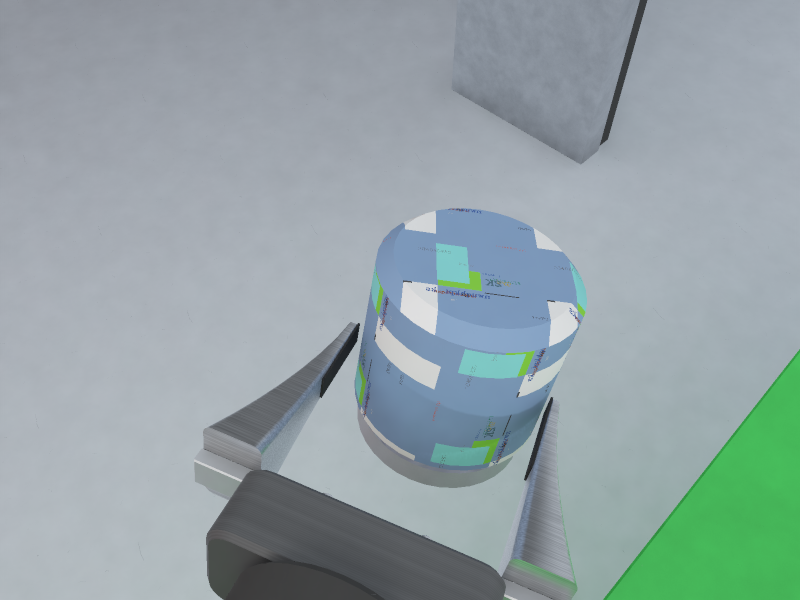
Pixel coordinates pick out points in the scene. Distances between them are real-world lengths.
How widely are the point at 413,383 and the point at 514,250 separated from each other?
2.66 inches

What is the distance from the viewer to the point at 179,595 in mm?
1238

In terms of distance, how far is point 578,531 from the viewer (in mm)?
1306

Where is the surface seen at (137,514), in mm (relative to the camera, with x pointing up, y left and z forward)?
(-384, 470, 1324)

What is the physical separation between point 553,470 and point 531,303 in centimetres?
6.1

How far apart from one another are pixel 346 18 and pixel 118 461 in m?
1.541

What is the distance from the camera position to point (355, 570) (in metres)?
0.215

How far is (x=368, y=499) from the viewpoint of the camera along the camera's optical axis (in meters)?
1.342

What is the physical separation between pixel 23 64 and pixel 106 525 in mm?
1492

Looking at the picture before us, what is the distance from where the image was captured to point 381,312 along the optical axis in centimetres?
28.1

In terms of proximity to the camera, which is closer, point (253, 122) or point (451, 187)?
point (451, 187)

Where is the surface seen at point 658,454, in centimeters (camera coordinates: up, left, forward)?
(-29.2, -48.9, 139.8)

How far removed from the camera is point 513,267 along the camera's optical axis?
288 mm

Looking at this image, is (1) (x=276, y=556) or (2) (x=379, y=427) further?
(2) (x=379, y=427)

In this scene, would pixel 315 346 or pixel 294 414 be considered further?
pixel 315 346

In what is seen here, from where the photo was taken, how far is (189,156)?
1912 mm

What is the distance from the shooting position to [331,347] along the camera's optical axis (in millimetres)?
299
